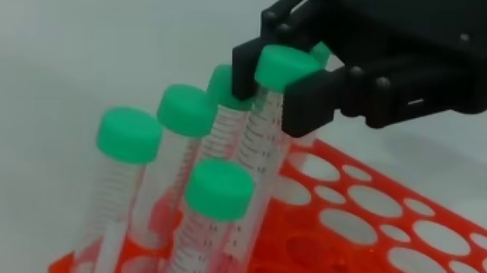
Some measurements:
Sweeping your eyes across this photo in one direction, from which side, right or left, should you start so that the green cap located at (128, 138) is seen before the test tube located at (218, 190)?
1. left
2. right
1

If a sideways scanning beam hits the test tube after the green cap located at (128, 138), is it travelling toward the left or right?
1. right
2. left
1

